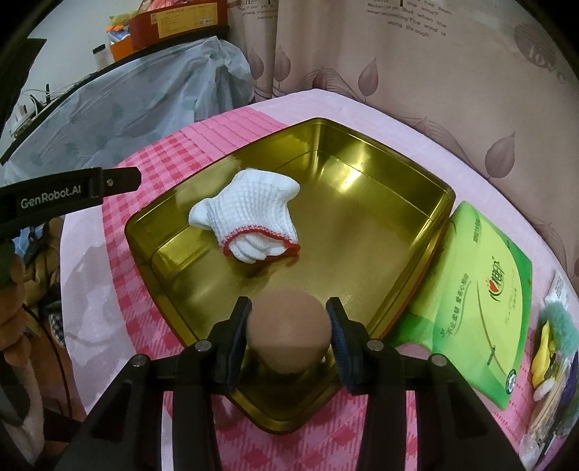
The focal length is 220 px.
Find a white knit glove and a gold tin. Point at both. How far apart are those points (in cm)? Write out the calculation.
White knit glove: at (250, 221), depth ≈ 14.6 cm
Gold tin: at (439, 203), depth ≈ 17.9 cm
Offset in the image plane ≈ 17.4 cm
Depth offset = 17.9 - 14.6 = 3.3 cm
Distance = sqrt(offset in the image plane^2 + depth offset^2) = sqrt(17.4^2 + 3.3^2) = 17.7 cm
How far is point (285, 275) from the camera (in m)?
0.169
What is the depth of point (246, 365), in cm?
12.5
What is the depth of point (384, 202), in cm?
21.3
